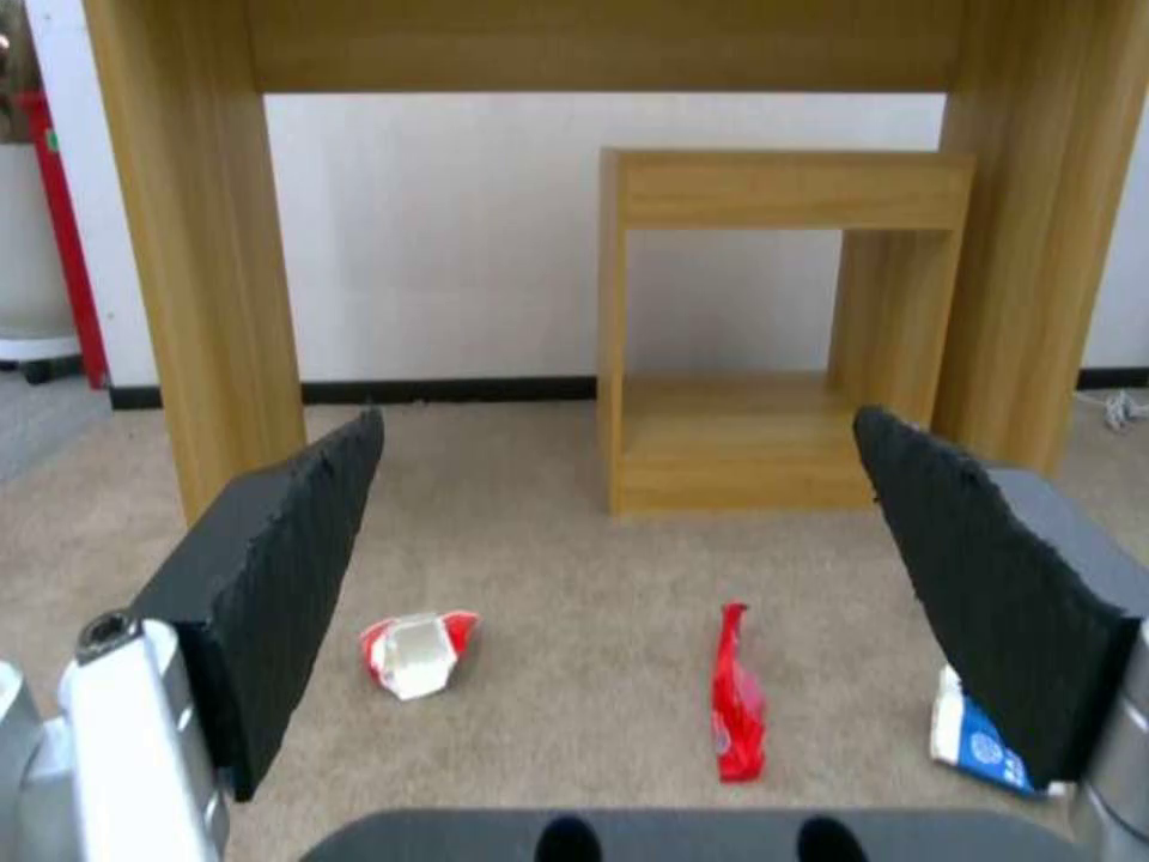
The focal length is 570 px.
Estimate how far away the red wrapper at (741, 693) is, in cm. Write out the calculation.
Physical size ≈ 5.7 cm
Opposite edges: (712, 693), (760, 693)
Size in pixels = 760 − 712 = 48 px
Depth = focal length × physical size / size in pixels = 570 × 5.7 / 48 = 67.7 cm
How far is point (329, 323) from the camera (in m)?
1.411
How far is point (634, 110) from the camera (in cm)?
132.6
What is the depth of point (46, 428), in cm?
134.9
